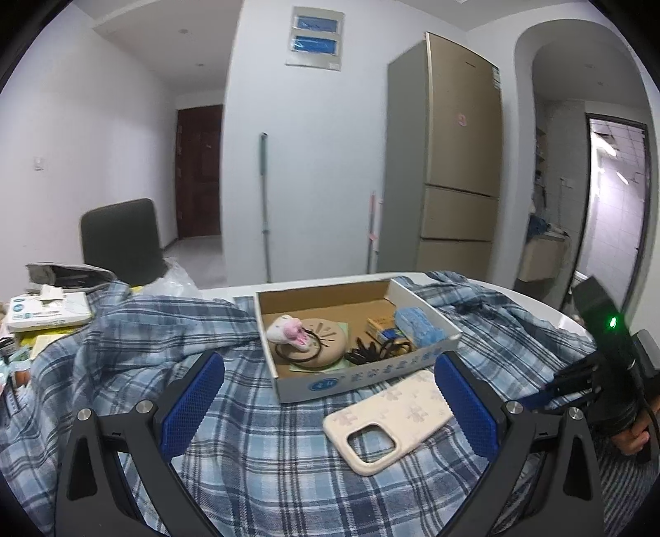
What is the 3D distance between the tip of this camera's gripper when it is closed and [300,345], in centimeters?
15.2

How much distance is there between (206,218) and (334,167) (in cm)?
299.1

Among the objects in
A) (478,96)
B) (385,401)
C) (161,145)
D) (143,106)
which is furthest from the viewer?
(161,145)

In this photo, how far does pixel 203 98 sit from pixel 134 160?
1774mm

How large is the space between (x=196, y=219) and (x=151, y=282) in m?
3.141

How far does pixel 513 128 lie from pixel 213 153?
3762 mm

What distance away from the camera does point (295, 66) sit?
3.474 feet

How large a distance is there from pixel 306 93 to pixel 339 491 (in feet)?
5.158

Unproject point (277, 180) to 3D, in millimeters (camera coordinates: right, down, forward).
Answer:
(-288, -541, 1307)

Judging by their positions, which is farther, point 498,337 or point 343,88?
point 343,88

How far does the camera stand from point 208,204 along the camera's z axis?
3.508 metres

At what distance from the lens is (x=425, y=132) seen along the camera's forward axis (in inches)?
37.28

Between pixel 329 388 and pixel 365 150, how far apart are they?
1426 millimetres

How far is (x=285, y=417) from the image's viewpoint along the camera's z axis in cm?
21.7

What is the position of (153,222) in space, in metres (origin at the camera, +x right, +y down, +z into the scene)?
(-0.711, -0.228, 0.827)

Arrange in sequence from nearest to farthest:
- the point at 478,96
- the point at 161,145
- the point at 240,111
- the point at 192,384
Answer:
1. the point at 192,384
2. the point at 478,96
3. the point at 240,111
4. the point at 161,145

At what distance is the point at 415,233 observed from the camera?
1159 millimetres

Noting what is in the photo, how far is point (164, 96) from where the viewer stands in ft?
7.368

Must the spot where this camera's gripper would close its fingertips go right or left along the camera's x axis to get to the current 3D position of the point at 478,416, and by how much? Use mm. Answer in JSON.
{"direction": "right", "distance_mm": 50}

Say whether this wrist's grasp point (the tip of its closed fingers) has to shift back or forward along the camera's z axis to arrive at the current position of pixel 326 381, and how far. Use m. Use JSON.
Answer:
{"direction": "forward", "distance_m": 0.103}

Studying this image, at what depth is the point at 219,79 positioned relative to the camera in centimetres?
249.8

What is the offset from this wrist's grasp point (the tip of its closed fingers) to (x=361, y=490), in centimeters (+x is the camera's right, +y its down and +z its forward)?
(2.5, 12.9, 1.4)

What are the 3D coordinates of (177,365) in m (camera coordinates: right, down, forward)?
(-0.180, 0.102, 0.247)

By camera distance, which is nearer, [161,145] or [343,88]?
[343,88]

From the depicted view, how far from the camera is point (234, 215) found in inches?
51.85

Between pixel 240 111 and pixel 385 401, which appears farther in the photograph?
pixel 240 111

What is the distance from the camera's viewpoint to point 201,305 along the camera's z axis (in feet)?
1.065
